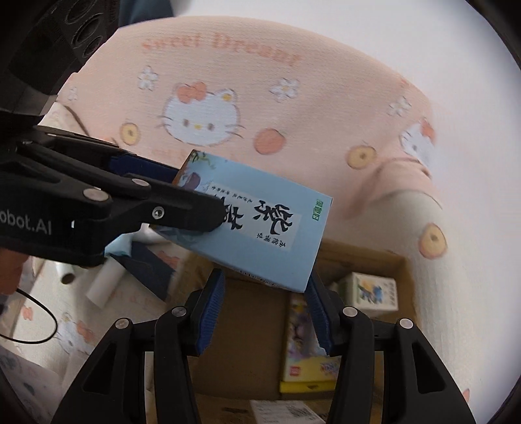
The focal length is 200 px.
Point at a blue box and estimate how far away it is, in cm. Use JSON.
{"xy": [268, 237], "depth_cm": 10.5}
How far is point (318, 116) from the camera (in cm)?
42.5
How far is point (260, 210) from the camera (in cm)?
10.9
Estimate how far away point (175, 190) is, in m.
0.09
